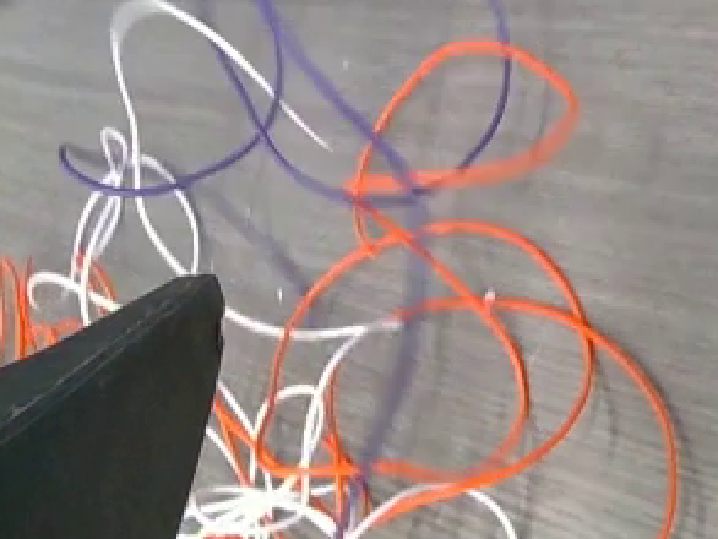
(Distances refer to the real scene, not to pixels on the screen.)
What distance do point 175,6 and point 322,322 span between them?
0.476 ft

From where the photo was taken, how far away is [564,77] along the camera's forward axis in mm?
259

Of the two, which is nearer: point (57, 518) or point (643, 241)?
point (57, 518)

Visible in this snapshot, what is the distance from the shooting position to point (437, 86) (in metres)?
0.287

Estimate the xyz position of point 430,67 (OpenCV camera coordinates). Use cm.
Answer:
(2.2, -6.2, 29.0)

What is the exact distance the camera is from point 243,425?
324 millimetres

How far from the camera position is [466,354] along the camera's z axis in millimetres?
272

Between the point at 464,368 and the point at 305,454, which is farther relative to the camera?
the point at 305,454

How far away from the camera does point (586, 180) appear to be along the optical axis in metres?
0.252

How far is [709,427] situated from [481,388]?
6.6cm

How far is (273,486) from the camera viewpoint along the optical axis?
12.37 inches

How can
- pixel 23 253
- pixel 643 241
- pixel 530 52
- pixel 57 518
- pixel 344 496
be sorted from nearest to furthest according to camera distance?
pixel 57 518 < pixel 643 241 < pixel 530 52 < pixel 344 496 < pixel 23 253

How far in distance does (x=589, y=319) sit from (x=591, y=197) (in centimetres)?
3.3

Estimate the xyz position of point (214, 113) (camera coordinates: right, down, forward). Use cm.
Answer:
(-5.1, -5.6, 35.1)

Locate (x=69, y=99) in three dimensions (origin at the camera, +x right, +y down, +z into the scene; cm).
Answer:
(-11.7, -7.0, 40.8)

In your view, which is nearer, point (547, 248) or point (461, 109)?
point (547, 248)

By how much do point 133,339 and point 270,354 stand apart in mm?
200

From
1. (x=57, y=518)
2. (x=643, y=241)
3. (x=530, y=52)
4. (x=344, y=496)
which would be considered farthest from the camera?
(x=344, y=496)

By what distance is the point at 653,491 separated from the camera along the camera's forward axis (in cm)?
23.3

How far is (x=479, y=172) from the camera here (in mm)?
275

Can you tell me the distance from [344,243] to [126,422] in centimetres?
18.9

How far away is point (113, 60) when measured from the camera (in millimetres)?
392

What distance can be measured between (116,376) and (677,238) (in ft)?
0.529
